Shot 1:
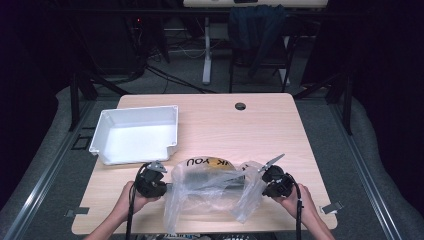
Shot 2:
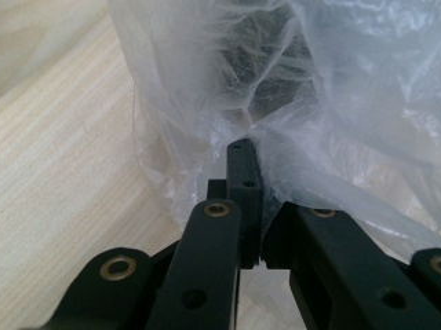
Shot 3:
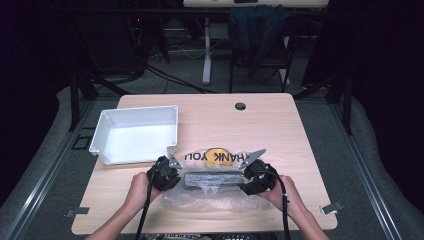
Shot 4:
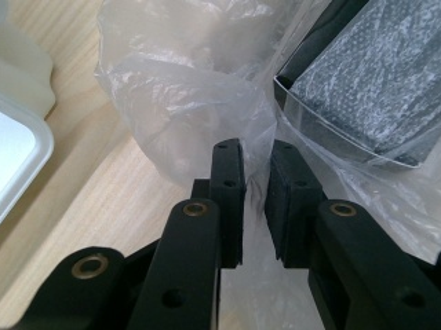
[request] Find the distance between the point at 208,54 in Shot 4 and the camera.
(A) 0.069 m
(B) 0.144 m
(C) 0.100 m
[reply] (B)
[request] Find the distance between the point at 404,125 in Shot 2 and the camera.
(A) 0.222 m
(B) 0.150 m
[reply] (B)
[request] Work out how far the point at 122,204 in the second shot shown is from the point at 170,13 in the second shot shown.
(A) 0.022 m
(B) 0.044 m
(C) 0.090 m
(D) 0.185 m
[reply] (C)
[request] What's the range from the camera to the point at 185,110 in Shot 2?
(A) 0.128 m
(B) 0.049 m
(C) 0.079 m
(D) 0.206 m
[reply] (A)
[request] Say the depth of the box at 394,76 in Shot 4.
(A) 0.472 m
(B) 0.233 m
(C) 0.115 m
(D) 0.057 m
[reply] (C)
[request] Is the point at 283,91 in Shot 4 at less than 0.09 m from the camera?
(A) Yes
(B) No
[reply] (B)
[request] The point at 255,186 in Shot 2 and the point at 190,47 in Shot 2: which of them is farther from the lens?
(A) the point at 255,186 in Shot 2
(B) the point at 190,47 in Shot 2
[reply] (B)
